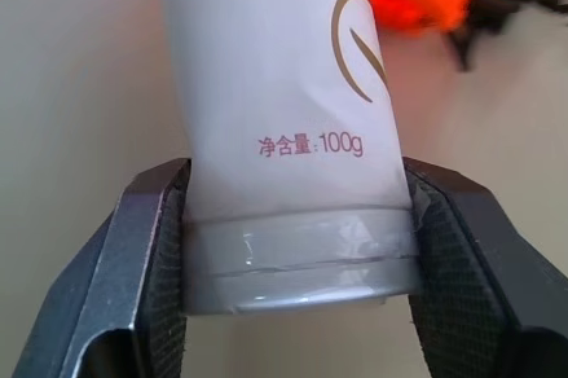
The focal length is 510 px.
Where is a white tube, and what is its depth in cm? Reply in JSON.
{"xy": [298, 219], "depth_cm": 7.5}
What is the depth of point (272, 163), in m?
0.079
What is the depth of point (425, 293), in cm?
8.0
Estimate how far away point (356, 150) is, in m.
0.081
